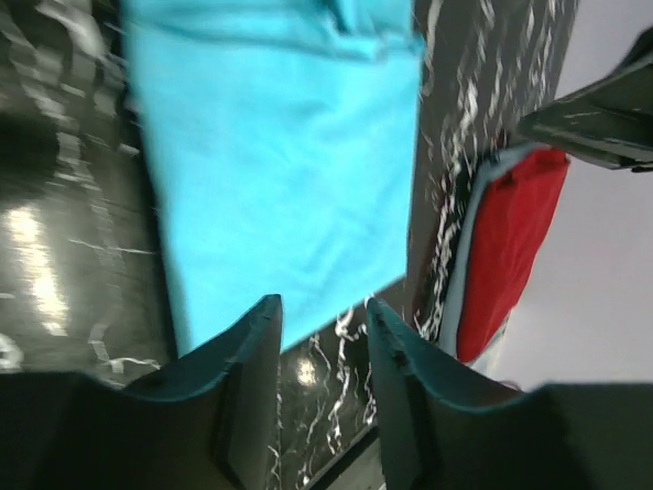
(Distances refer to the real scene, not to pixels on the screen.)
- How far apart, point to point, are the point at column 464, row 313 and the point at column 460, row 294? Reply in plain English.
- Close to 26 mm.
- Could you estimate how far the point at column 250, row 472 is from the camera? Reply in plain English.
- About 94 mm from the camera.
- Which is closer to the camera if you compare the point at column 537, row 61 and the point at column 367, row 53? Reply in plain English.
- The point at column 367, row 53 is the nearer one.
